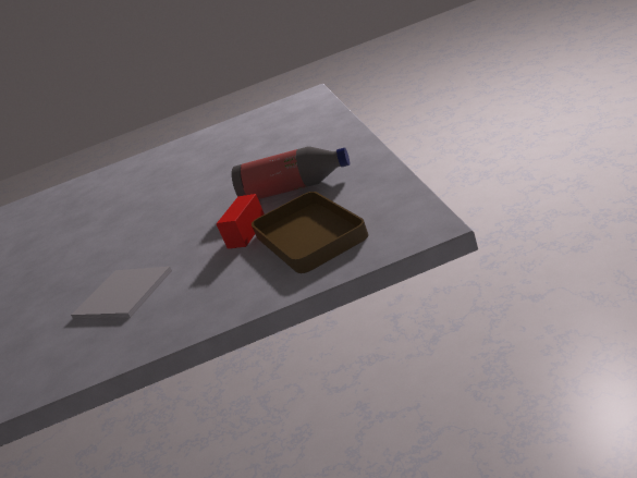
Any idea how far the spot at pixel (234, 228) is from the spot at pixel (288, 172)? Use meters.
0.149 m

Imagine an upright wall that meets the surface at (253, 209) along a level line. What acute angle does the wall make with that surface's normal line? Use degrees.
89°

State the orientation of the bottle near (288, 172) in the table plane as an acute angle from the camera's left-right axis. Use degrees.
6°

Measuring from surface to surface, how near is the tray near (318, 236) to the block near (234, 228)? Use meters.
0.005 m

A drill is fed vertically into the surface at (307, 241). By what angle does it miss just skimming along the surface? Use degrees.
90°

